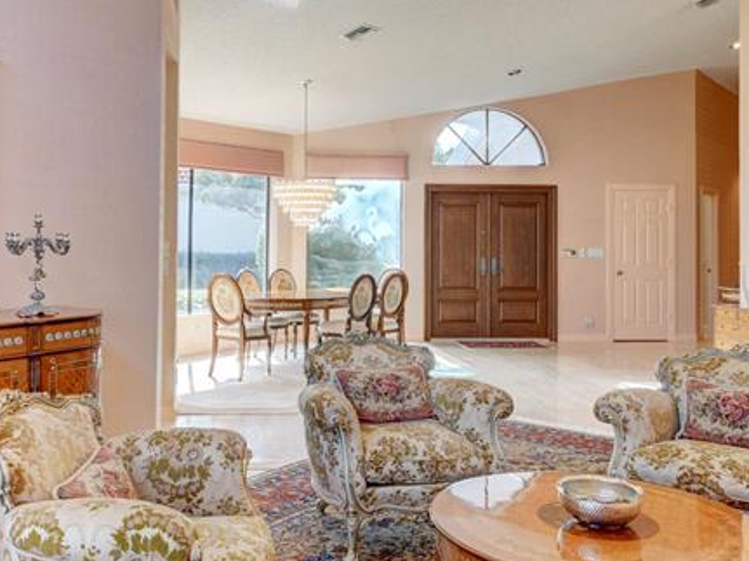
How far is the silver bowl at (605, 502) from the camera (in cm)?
238.4
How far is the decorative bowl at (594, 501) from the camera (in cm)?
238.4
